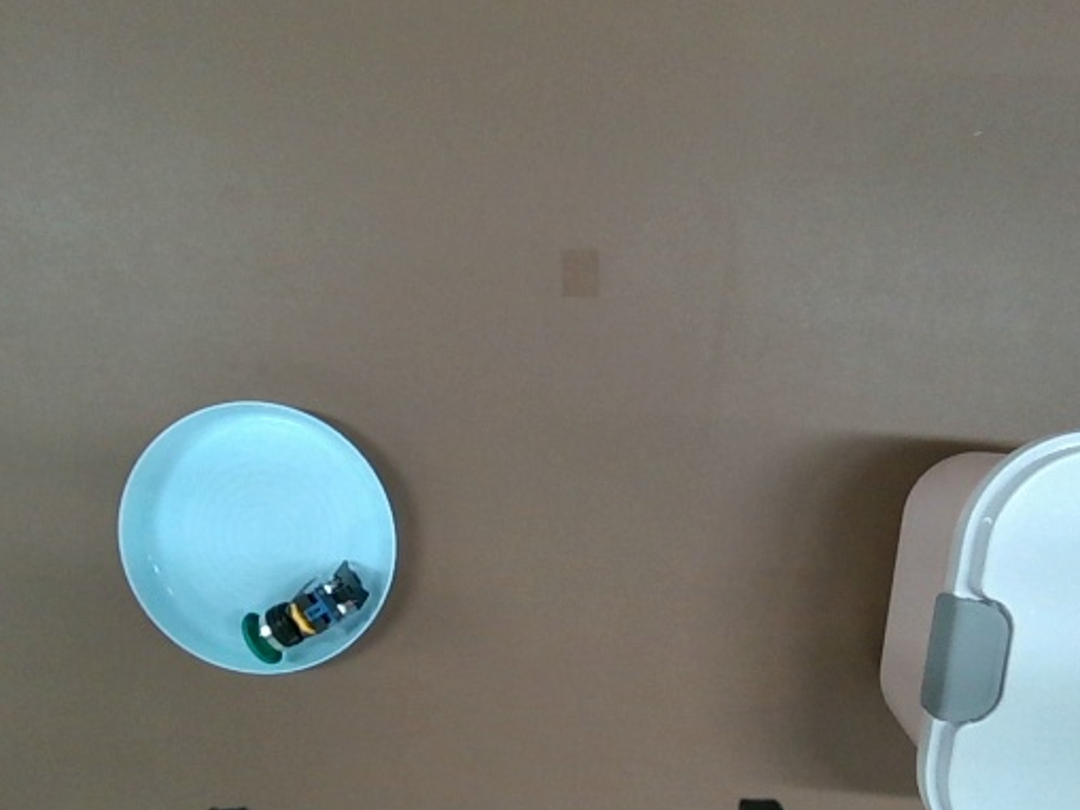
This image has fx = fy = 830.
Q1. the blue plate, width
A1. Approx. 181 mm.

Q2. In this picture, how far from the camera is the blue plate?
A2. Approx. 553 mm.

